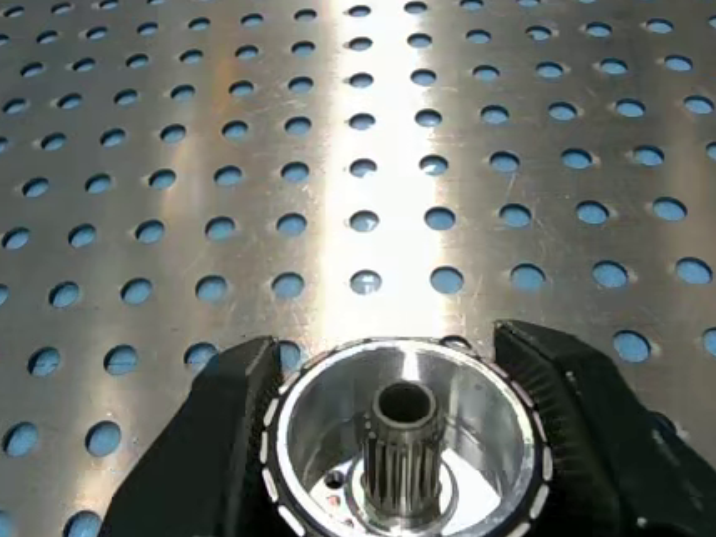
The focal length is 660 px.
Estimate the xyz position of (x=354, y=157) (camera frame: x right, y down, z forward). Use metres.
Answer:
(-0.001, -0.028, 0.163)

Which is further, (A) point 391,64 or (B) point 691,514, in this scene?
(A) point 391,64

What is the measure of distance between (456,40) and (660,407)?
0.119 metres

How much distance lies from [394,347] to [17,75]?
6.40 inches

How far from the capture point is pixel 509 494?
7.9cm

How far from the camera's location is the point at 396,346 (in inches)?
3.84

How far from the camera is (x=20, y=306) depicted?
0.461 ft

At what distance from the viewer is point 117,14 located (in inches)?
8.26

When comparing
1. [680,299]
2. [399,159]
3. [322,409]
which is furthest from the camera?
[399,159]

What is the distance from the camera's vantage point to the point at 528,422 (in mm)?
84

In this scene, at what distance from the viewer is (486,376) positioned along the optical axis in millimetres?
91

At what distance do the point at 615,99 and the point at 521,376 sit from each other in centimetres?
10.0

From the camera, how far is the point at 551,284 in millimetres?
137

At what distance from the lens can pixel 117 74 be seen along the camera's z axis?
0.625ft

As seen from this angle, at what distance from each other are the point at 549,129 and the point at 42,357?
0.427 feet

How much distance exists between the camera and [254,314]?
5.38 inches

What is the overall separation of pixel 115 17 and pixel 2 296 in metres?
0.110

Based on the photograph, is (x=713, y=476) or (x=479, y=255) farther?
(x=479, y=255)

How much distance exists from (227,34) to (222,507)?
0.166 metres

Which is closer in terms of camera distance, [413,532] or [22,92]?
[413,532]

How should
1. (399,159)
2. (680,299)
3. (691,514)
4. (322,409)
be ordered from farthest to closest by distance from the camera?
1. (399,159)
2. (680,299)
3. (322,409)
4. (691,514)

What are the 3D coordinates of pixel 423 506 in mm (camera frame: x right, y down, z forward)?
(8, 31, 84)

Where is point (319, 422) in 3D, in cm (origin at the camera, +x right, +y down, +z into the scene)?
(-0.6, 2.3, 9.8)
